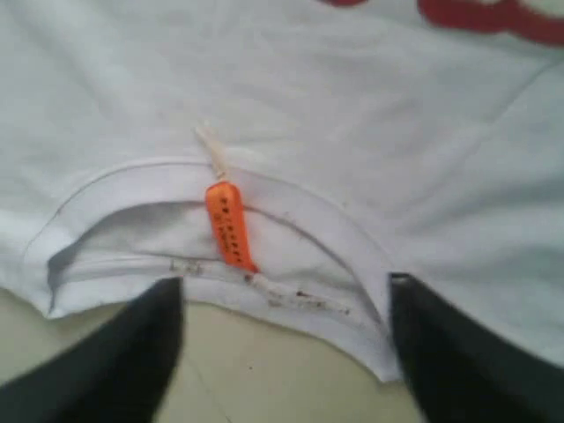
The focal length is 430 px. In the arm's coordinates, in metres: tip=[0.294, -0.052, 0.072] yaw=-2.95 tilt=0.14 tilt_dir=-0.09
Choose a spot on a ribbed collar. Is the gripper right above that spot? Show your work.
Ribbed collar: at (300, 198)
Spot straight below the gripper: (308, 200)
Error right in the picture: about -0.005 m
Error up in the picture: about 0.001 m
Picture right, in the arm's axes = (cos(yaw), sin(yaw)) = (cos(-2.95), sin(-2.95)) = (-0.982, -0.190)
Picture up, in the arm's axes = (-sin(yaw), cos(yaw)) = (0.190, -0.982)
Move = error right * picture right + error up * picture up = -0.005 * (-0.982, -0.190) + 0.001 * (0.190, -0.982) = (0.005, 0.000) m
Target = tip + move = (0.294, -0.052) + (0.005, 0.000) = (0.299, -0.052) m
Length of the move = sqrt(0.005^2 + 0.000^2) = 0.005 m
Lined up (within 0.02 m)? 0.005 < 0.02, so yes
